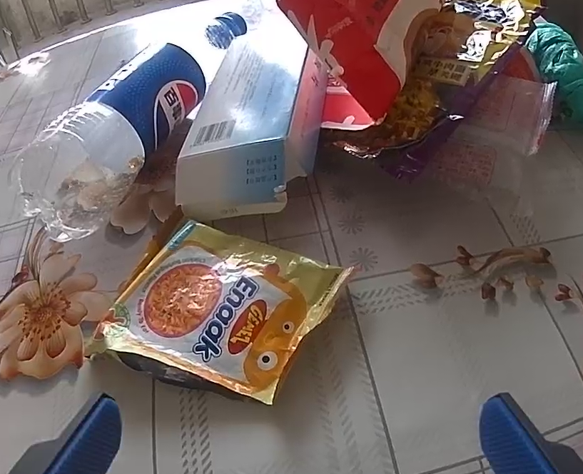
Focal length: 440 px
Let me check the distance from point (392,293) to point (291,7). In mm, please. Leave out the unit.
=> 155
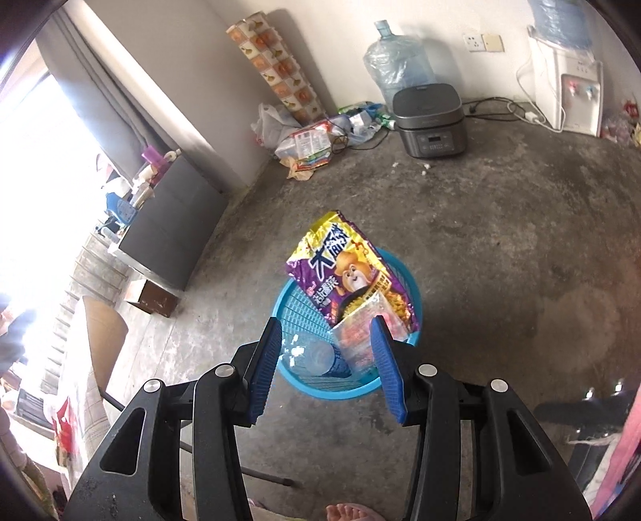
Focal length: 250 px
Let me check the distance from point (319,89) to point (335,75). In mm, please. Leave out the unit.
=> 150
